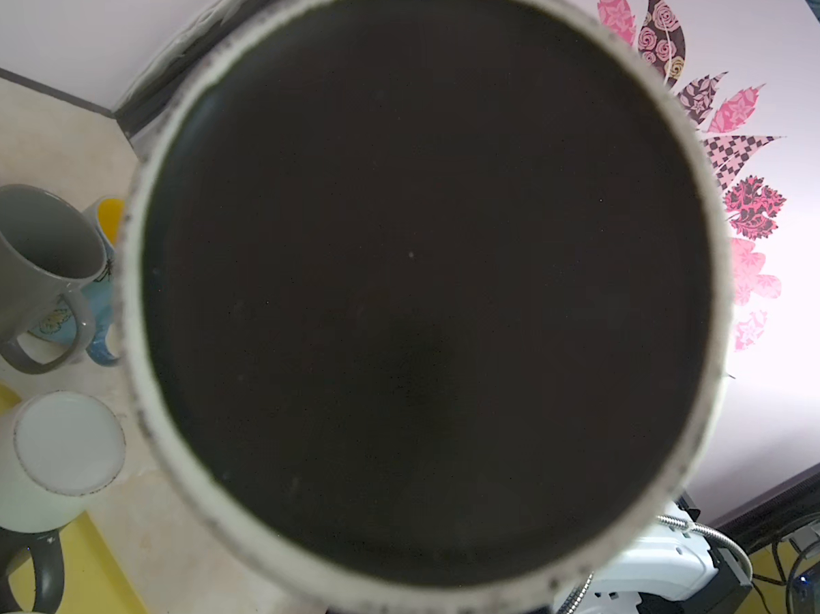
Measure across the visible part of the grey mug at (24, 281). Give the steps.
True size ≈ 12.7 cm
Endpoints: (12, 365), (39, 189)
Size in the image = √((39 − 12)² + (365 − 189)²) = 178 px
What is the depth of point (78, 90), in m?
0.668
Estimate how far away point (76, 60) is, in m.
0.630
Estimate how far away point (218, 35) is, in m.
0.720
